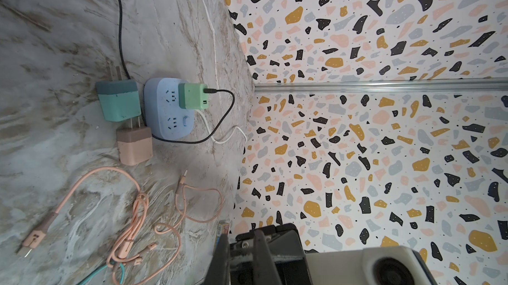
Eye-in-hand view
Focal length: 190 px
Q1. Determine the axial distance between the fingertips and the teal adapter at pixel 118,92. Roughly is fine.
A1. Approximately 16 centimetres.

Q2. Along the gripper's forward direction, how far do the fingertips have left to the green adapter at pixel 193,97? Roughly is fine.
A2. Approximately 25 centimetres.

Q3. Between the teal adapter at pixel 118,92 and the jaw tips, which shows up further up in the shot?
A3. The teal adapter at pixel 118,92.

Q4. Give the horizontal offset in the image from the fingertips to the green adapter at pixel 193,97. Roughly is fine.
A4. 7 centimetres to the left.

